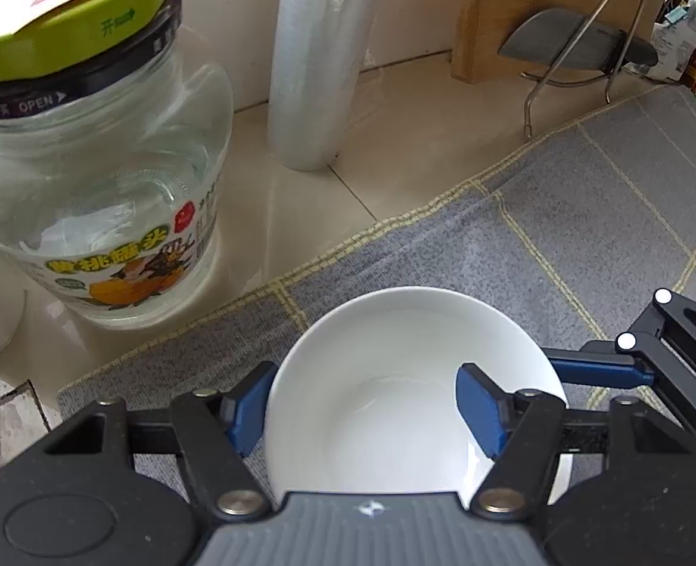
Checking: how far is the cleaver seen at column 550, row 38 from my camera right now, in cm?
The cleaver seen at column 550, row 38 sits about 25.3cm away.

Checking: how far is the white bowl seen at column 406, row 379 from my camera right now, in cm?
The white bowl seen at column 406, row 379 sits about 17.0cm away.

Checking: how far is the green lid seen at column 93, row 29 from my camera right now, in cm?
The green lid seen at column 93, row 29 sits about 8.5cm away.

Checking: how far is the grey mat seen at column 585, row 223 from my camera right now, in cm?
The grey mat seen at column 585, row 223 sits about 28.4cm away.

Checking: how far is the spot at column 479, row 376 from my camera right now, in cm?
The spot at column 479, row 376 sits about 13.3cm away.

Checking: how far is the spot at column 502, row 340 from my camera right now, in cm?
The spot at column 502, row 340 sits about 16.4cm away.

